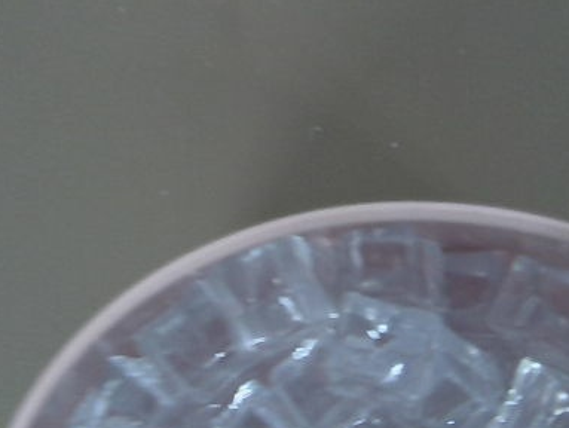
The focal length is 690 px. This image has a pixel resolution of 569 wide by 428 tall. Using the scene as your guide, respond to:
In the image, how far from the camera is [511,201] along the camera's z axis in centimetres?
22.7

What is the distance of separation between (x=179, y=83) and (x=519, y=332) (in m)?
0.129

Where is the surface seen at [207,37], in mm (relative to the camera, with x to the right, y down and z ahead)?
(-26, -58, 225)

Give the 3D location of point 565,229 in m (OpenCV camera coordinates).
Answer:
(0.088, 0.005, 0.223)

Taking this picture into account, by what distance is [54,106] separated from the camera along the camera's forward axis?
234mm

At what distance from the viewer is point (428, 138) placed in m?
0.226

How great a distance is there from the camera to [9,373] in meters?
0.253

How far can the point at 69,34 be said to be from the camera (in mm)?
229

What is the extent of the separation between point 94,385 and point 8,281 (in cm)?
8.7

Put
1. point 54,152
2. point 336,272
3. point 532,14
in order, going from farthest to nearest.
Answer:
point 54,152 → point 532,14 → point 336,272

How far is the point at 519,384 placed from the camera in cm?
18.4

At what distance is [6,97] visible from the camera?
235 mm

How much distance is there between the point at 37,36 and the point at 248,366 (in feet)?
0.438

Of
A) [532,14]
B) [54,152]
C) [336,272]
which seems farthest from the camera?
[54,152]

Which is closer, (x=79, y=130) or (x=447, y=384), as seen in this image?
(x=447, y=384)

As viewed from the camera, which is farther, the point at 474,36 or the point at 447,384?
the point at 474,36

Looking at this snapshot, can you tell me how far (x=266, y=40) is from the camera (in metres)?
0.224

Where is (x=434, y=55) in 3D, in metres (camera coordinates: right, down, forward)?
(0.048, -0.051, 0.221)

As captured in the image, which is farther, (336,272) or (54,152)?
(54,152)

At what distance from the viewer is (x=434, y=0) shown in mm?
218

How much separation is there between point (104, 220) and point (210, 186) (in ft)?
0.130

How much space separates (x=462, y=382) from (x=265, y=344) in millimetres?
52
